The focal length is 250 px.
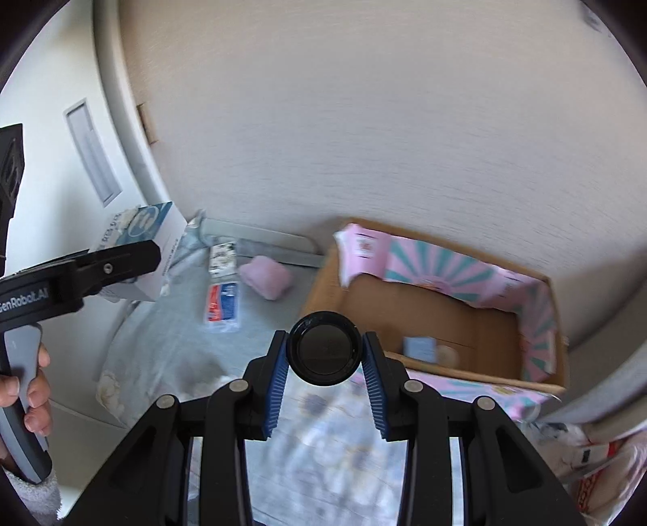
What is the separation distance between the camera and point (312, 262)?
380 millimetres

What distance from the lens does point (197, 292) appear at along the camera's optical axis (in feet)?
1.224

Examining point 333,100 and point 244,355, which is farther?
point 244,355

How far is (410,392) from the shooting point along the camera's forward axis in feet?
0.230

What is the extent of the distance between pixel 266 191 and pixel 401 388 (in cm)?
30.9

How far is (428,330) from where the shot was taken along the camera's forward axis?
30.6 cm

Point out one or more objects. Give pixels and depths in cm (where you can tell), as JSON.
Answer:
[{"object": "round black jar", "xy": [322, 349], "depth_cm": 11.1}, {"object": "carton", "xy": [542, 336]}]

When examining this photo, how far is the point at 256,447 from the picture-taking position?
23.4cm

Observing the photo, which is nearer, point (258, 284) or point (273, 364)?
point (273, 364)

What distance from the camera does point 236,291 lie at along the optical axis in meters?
0.367

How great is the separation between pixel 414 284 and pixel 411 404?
0.292 metres

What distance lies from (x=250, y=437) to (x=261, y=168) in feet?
1.003

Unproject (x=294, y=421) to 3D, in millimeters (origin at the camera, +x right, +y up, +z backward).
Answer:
(-32, -177, -256)

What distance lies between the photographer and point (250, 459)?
0.733 feet

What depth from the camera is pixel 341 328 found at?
0.374 ft

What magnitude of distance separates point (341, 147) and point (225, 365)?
1.010ft

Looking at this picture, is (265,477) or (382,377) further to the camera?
(265,477)

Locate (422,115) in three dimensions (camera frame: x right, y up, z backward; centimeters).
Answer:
(9.9, 15.4, -19.5)
